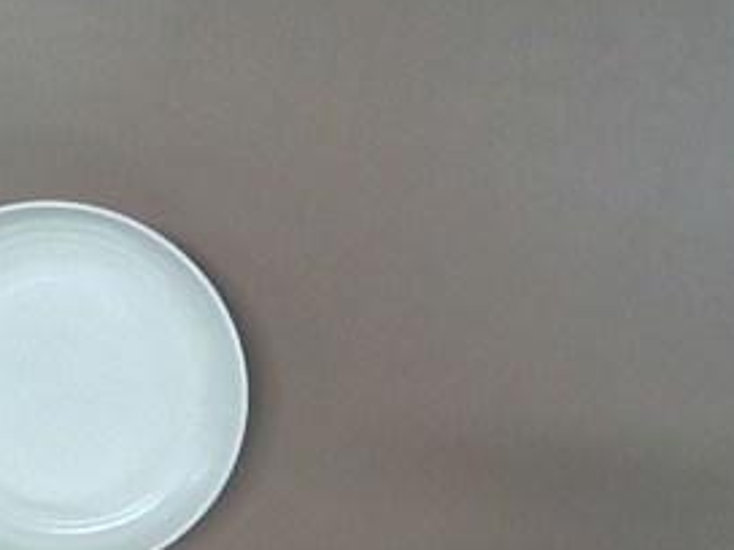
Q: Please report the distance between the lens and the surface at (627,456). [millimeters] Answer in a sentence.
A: The distance between the camera and the surface at (627,456) comes out to 589 millimetres.
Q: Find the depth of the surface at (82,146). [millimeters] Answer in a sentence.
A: Measured from the camera, the surface at (82,146) is 532 millimetres away.
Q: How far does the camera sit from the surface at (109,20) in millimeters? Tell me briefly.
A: The depth of the surface at (109,20) is 528 millimetres.
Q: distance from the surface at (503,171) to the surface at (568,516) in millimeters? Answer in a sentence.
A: The 3D distance between the surface at (503,171) and the surface at (568,516) comes to 193 millimetres.
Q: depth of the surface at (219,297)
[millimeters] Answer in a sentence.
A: The estimated depth of the surface at (219,297) from the camera is 527 millimetres.
